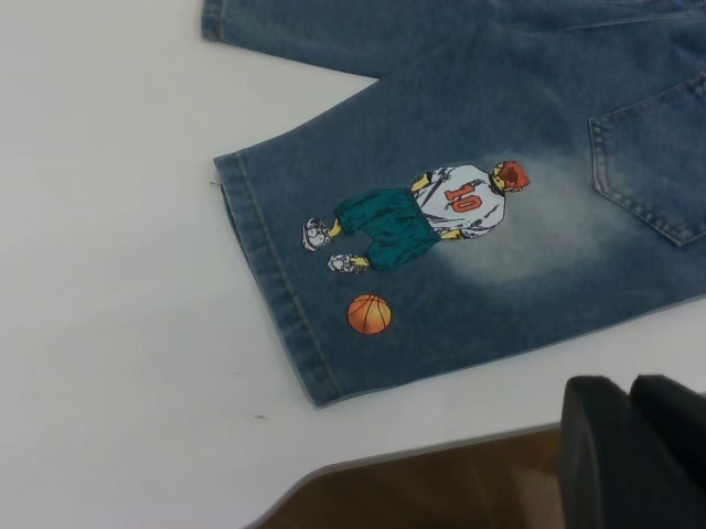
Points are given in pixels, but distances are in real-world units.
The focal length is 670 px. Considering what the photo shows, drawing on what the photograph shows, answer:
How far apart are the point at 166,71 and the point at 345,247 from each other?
7.18 inches

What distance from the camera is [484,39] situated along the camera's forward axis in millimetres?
479

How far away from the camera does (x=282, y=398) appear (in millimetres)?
390

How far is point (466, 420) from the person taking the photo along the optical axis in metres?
0.393

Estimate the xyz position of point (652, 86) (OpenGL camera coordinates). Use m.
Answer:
(0.202, 0.128, -0.473)

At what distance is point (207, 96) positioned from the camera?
0.463 meters

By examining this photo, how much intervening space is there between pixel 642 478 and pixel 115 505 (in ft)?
1.099

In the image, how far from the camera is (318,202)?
16.83 inches

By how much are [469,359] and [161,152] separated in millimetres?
239

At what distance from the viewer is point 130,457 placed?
374 mm

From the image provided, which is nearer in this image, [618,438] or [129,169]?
[618,438]

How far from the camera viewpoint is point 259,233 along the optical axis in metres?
0.422

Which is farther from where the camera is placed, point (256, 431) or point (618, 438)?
point (256, 431)

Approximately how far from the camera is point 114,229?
42.4 cm

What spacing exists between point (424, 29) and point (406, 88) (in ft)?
0.175

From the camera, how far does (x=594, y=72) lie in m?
0.473

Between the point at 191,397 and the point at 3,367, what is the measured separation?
0.109 meters

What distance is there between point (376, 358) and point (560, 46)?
259 millimetres

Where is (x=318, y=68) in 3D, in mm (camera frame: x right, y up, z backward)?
(-30, 143, -478)

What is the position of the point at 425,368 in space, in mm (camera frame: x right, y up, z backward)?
(38, -58, -398)
